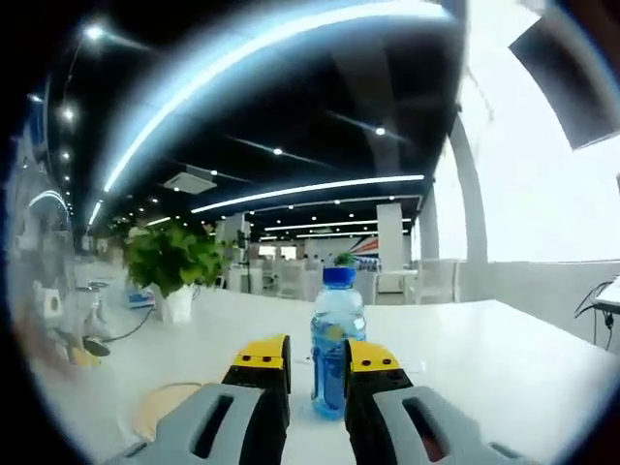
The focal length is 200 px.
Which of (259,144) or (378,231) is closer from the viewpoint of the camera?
(259,144)

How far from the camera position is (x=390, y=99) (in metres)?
2.04

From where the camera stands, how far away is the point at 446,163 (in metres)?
2.73

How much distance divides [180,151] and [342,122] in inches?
107.05

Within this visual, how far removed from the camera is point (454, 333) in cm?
43.5

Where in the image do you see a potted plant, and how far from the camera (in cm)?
(170, 266), 47.0 cm

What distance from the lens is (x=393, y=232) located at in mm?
4808

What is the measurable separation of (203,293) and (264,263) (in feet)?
12.53

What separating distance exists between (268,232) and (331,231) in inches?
63.78

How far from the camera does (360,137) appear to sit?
110.61 inches

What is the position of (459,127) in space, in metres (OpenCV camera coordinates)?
(1.784, -1.396, 1.834)

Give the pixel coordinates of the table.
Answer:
(504, 358)

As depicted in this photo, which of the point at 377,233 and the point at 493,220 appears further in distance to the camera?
the point at 377,233

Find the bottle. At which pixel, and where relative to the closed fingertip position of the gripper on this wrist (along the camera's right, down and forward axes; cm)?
(337, 344), offset (1.1, 6.2, 7.7)

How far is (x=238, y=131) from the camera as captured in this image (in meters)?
2.58

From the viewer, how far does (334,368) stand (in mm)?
200

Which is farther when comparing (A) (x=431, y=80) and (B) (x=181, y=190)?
(B) (x=181, y=190)

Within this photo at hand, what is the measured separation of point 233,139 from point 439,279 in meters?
3.33

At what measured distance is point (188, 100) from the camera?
5.894 feet

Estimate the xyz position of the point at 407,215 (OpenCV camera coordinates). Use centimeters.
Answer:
(243.5, -62.0, 518.2)

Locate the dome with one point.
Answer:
(39,291)
